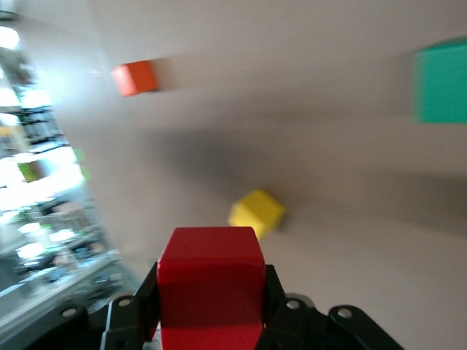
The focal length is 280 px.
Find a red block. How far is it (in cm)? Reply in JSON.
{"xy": [135, 78], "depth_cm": 48.1}
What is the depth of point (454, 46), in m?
0.16
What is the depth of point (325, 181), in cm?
33.1
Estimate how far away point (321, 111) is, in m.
0.30
